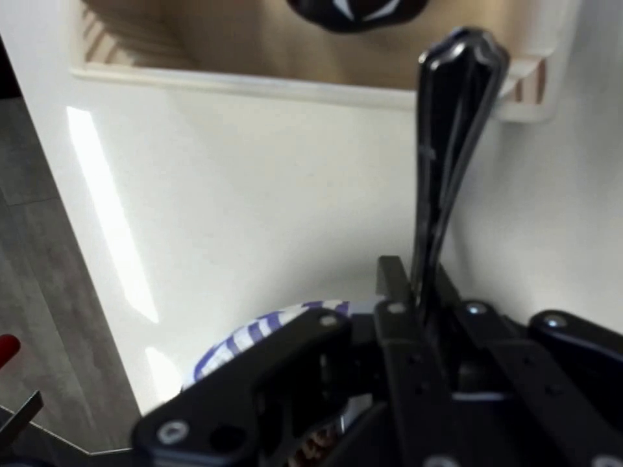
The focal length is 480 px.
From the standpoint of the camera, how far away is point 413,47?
179mm

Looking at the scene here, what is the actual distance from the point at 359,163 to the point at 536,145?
0.235ft

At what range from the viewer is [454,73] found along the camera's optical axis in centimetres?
12.1

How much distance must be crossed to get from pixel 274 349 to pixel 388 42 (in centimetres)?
12.7

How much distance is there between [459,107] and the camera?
12.5 centimetres

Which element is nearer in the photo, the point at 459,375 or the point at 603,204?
the point at 459,375

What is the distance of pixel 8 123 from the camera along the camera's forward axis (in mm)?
1076

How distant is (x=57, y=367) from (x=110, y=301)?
1.27 meters

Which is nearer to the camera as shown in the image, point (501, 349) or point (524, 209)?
point (501, 349)

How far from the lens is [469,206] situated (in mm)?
201

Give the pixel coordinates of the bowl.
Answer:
[248, 334]

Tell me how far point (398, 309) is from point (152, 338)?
0.485 ft

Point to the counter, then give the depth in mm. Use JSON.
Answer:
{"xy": [258, 176], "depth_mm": 201}

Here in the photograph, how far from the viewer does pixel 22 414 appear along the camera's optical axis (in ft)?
1.48

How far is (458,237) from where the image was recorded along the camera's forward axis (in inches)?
8.09

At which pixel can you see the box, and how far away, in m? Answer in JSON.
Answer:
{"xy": [239, 83], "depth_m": 0.130}

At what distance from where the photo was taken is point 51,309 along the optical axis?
48.78 inches

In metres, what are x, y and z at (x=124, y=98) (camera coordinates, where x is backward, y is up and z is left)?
(-0.194, 0.054, 0.075)

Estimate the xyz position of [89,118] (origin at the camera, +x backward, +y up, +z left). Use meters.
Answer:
(-0.197, 0.047, 0.091)

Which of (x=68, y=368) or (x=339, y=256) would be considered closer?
(x=339, y=256)
